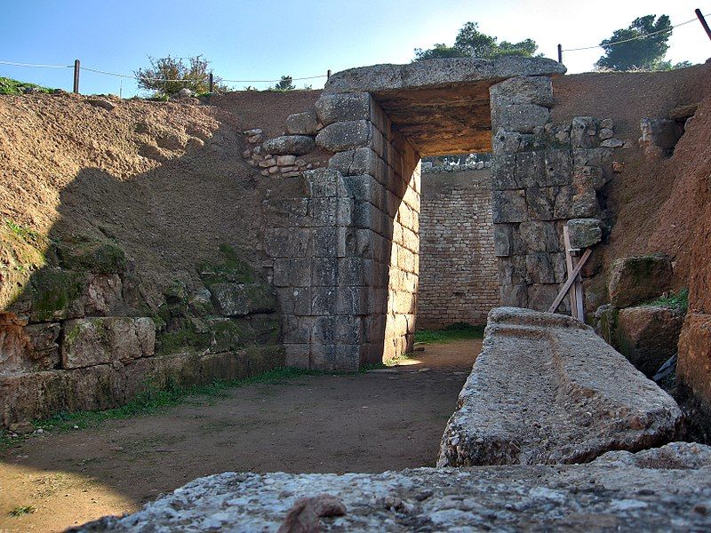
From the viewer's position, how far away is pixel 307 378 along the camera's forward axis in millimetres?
8328

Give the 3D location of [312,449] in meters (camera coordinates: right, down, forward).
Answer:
(-0.34, 1.44, 4.77)

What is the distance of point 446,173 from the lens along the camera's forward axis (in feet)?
60.7

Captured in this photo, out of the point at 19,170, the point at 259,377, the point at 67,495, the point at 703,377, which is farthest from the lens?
the point at 259,377

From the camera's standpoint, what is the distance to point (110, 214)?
23.6 ft

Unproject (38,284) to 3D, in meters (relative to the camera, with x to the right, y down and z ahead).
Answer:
(-2.72, 0.16, 5.20)

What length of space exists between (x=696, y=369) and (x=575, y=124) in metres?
6.22

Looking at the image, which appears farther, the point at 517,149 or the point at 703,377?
the point at 517,149

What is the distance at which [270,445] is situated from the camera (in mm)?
4852

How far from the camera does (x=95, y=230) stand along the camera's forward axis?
259 inches

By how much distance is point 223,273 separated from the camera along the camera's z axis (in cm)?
826

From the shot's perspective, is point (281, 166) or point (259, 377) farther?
point (281, 166)

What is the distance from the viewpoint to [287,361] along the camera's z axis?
8906 mm

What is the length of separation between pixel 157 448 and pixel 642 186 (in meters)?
6.79

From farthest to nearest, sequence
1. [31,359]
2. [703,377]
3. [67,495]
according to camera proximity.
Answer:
[31,359] > [67,495] > [703,377]

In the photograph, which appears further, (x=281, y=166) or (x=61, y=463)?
(x=281, y=166)

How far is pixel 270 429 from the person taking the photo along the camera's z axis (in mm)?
5406

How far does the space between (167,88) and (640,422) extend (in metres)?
10.9

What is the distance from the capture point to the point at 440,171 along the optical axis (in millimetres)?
18547

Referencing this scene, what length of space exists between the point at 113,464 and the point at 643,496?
369cm

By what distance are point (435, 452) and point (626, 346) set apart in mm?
1722

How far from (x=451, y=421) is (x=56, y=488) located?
2.54 m

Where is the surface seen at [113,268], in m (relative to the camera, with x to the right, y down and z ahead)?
(-2.44, 0.02, 6.09)
